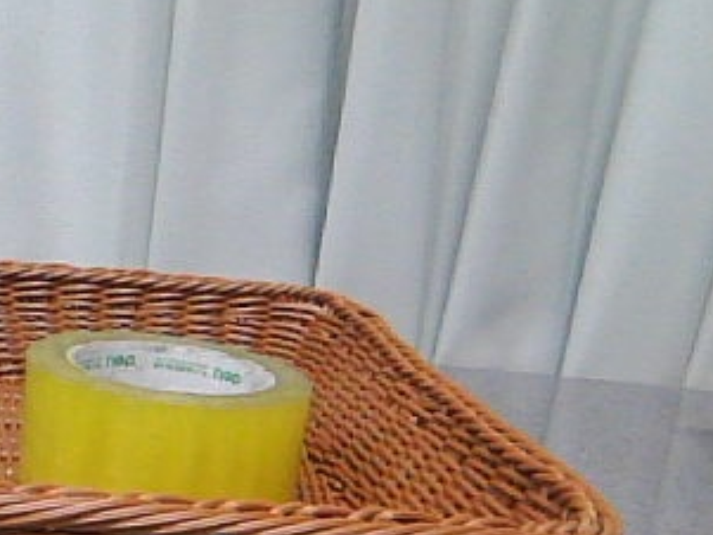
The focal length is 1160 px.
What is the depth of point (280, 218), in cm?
77.8
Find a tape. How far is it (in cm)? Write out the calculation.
Location: (131, 413)
Edges: (25, 403), (303, 427)
Size in the image = √((303 - 25)² + (427 - 403)²) = 279 px
True size ≈ 10.3 cm
Distance from the camera = focal length × true size / size in the image = 1160 × 10.3 / 279 = 42.8 cm
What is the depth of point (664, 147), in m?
0.79
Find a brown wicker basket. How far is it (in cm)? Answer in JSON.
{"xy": [432, 519], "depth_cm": 31.2}
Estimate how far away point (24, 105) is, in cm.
73.9
